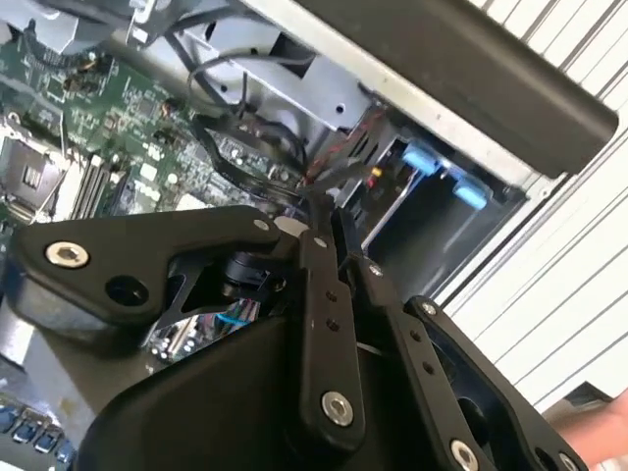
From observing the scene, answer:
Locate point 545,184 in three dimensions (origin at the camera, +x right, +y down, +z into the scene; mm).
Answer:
(106, -22, 176)

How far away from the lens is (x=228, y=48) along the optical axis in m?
0.233

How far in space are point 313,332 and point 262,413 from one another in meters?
0.019

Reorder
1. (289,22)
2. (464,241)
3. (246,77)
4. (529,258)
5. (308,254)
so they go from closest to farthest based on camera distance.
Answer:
(308,254) < (289,22) < (464,241) < (246,77) < (529,258)

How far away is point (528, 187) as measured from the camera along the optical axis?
17.8cm

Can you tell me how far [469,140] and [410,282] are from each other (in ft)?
0.356

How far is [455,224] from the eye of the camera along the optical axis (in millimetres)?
242

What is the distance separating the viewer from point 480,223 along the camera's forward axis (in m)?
0.214

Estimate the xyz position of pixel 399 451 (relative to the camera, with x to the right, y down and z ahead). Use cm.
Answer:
(1.6, 4.0, 7.1)

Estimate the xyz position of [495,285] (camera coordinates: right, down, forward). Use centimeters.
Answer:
(17.9, 5.1, 38.1)

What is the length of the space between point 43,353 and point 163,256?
0.027 meters

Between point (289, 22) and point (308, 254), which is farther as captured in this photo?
point (289, 22)

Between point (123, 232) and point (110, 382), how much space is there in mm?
32

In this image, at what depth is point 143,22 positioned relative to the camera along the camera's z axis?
0.173m

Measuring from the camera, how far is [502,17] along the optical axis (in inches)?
11.26

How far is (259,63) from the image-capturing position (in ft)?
0.768

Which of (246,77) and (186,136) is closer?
(246,77)

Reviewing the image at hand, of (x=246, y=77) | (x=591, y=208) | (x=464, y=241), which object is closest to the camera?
(x=464, y=241)

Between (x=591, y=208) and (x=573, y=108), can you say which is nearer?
(x=573, y=108)

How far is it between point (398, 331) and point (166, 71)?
1.053 feet

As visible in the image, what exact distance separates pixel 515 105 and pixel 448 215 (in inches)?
4.07

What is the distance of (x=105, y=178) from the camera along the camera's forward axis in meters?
0.339

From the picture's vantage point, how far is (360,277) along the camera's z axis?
12.2cm
